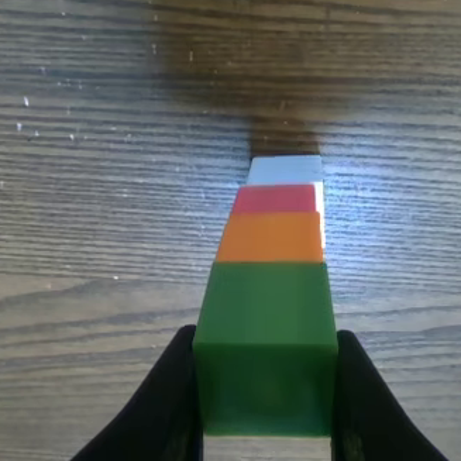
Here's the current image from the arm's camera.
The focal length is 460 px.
Pushing the green cube @ (264,308) to the red cube @ (278,199) moves it, in depth from the camera, farther
Comparing the orange cube @ (271,237) and the white cube @ (288,169), the object at the greater distance from the gripper's fingertips is the white cube.
Gripper direction (vertical, image) to get away from the green cube @ (264,308): down.
